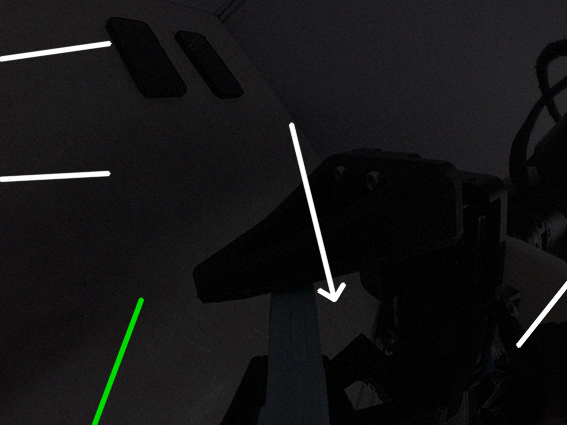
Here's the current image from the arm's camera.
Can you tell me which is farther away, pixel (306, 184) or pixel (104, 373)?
pixel (104, 373)
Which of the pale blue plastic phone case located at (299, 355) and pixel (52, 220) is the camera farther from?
pixel (52, 220)
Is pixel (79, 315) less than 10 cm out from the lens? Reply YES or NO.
NO
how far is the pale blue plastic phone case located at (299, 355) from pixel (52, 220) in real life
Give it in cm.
21.2 cm
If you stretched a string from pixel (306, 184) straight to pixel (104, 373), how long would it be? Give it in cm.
18.3 cm
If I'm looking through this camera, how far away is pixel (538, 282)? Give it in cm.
8.2 cm
